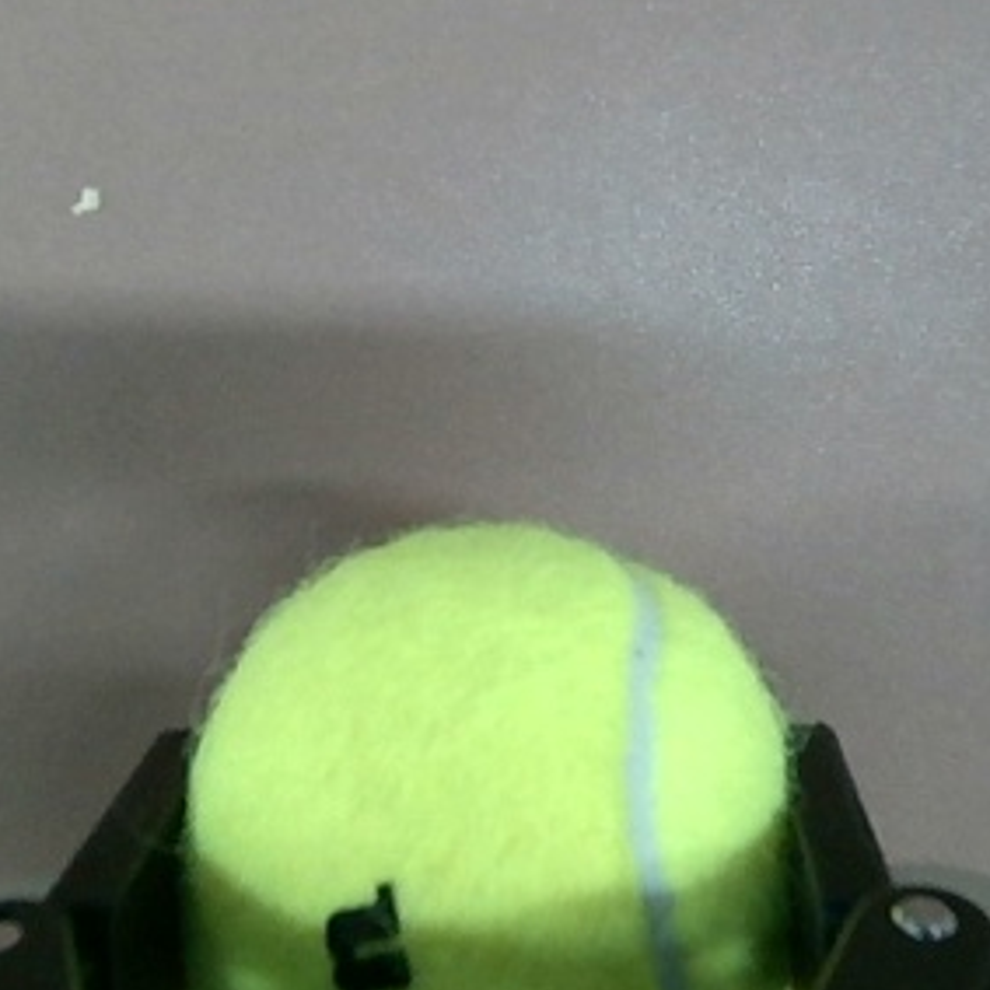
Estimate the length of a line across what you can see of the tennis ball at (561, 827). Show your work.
Actual span ≈ 5.9 cm
Endpoints: (187, 827), (781, 827)
Apparent span = 781 − 187 = 594 px
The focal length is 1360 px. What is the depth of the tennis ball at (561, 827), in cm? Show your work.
Depth = focal length × actual span / apparent span = 1360 × 5.9 / 594 = 13.5 cm
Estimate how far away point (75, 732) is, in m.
0.224
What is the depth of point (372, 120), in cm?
22.6
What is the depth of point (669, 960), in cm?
12.3
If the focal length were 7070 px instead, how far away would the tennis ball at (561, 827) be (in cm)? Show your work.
Depth = focal length × actual span / apparent span = 7070 × 5.9 / 594 = 70.2 cm
